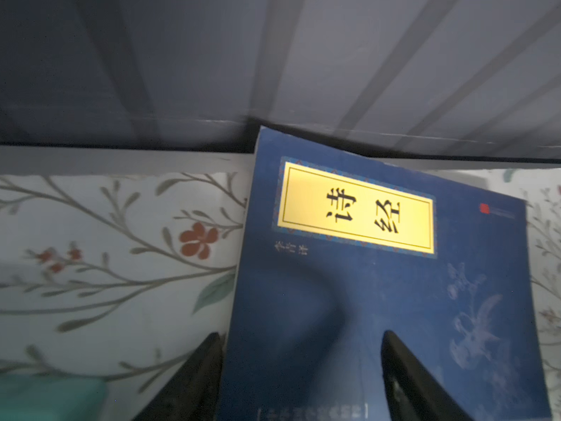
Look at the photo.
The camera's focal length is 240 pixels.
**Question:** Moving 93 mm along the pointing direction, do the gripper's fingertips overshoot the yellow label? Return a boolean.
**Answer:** True

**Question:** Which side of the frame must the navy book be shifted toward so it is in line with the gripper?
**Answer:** Left

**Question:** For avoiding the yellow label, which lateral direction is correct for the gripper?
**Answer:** Left

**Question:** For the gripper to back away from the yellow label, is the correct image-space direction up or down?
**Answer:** Down

